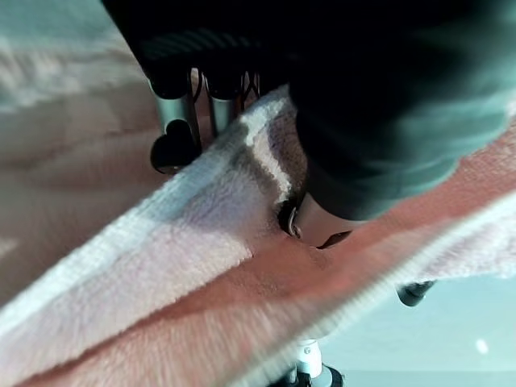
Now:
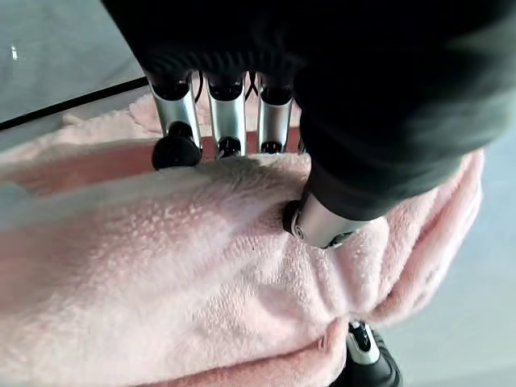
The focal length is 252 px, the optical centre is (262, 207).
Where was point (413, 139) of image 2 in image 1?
on the gripper
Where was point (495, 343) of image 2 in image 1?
[460, 348]
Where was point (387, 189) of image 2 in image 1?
on the gripper
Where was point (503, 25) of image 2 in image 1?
on the gripper
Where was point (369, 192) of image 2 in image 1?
on the gripper
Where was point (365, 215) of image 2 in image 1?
on the gripper
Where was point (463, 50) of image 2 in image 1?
on the gripper
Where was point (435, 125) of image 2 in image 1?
on the gripper
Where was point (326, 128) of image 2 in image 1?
on the gripper
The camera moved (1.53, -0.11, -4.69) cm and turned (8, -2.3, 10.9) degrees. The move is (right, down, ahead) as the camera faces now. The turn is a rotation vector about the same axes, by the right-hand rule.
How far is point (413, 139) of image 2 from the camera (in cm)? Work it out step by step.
In image 1: it moves with the camera, so can't triangulate
Depth ≈ 5.2 cm
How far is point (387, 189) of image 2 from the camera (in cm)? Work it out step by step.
In image 1: it moves with the camera, so can't triangulate
Depth ≈ 6.6 cm
